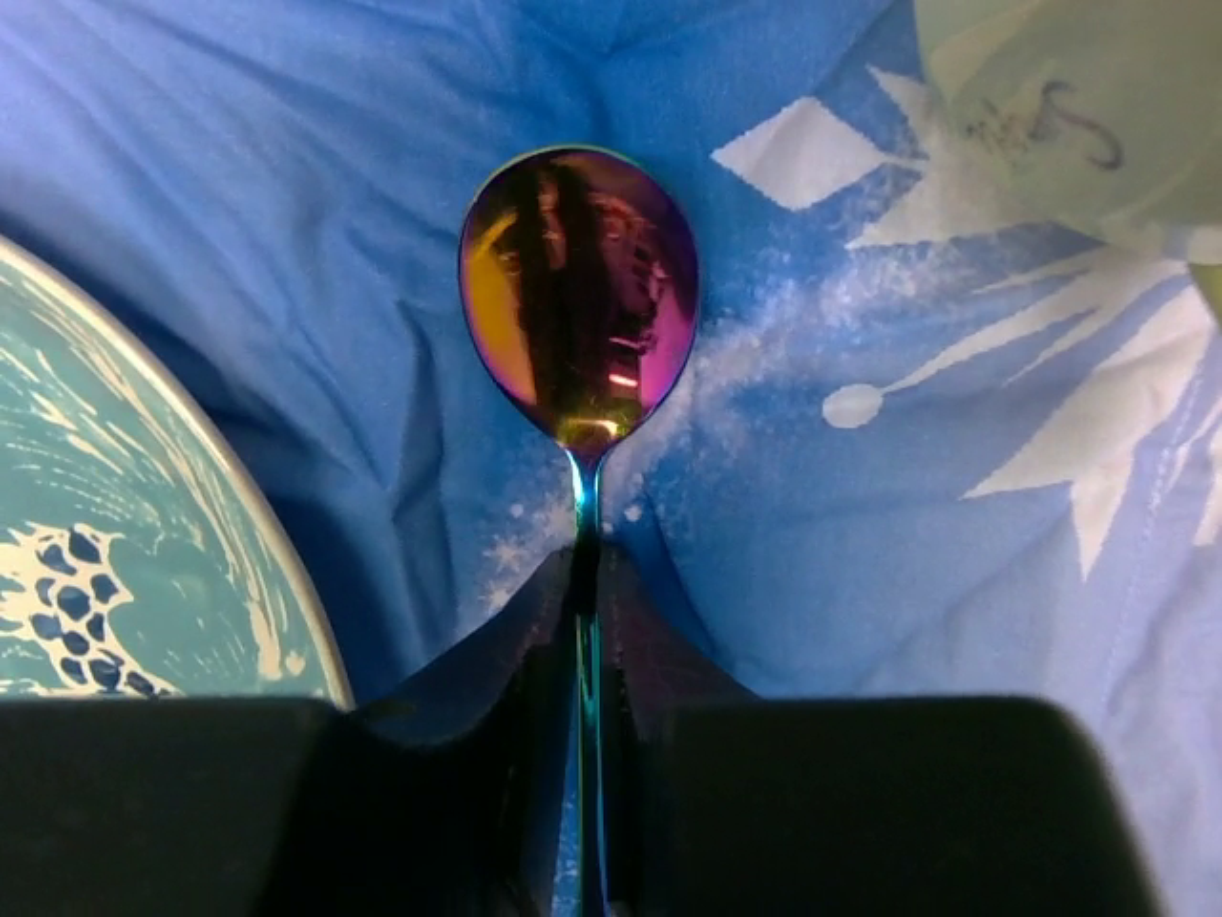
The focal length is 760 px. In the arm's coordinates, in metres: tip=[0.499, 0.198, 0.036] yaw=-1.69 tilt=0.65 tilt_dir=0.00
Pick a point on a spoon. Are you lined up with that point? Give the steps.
Spoon: at (577, 304)
Going straight down, the gripper lands at: (588, 561)
Gap right in the image ≈ 0.002 m
Gap up in the image ≈ 0.051 m
Image right, in the arm's axes = (cos(yaw), sin(yaw)) = (cos(-1.69), sin(-1.69)) = (-0.119, -0.993)
Image up, in the arm's axes = (-sin(yaw), cos(yaw)) = (0.993, -0.119)
Move = gap right × image right + gap up × image up = 0.002 × (-0.119, -0.993) + 0.051 × (0.993, -0.119) = (0.050, -0.008) m
Target = tip + move = (0.499, 0.198) + (0.050, -0.008) = (0.549, 0.190) m
Distance to move = √(0.050² + (-0.008)²) = 0.051 m
Lined up (within 0.02 m)? 0.051 ≥ 0.02, so no
